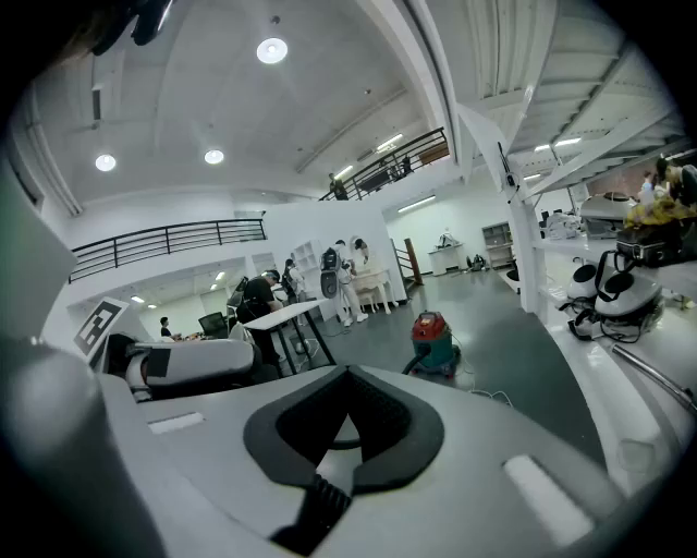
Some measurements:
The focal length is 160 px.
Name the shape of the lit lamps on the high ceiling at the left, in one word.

Round

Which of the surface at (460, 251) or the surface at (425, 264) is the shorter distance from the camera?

surface at (460, 251)

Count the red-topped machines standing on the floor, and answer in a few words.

Just one machine

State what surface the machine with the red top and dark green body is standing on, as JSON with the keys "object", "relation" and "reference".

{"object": "machine with red top and dark green body", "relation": "on", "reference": "floor"}

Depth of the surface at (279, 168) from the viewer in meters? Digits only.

6.03

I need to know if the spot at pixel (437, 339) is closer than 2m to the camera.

yes

